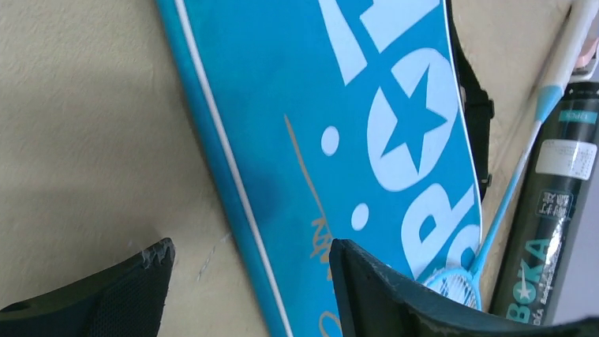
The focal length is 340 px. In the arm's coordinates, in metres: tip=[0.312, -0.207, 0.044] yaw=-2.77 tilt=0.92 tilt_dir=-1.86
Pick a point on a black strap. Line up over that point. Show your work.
Black strap: pixel (480, 109)
Going straight down, the gripper lands at: (228, 233)
Offset right in the picture: about 0.252 m
Offset up in the picture: about 0.073 m
Picture right, in the arm's axes = (cos(yaw), sin(yaw)) = (cos(-2.77), sin(-2.77)) = (-0.932, -0.363)
Picture up, in the arm's axes = (-sin(yaw), cos(yaw)) = (0.363, -0.932)
Move = offset right * picture right + offset up * picture up = 0.252 * (-0.932, -0.363) + 0.073 * (0.363, -0.932) = (-0.208, -0.160) m
New position = tip + move = (0.312, -0.207) + (-0.208, -0.160) = (0.104, -0.367) m
Distance to move = sqrt((-0.208)^2 + (-0.160)^2) = 0.262 m
Lined up to begin with (within 0.02 m)? 0.262 >= 0.02, so no
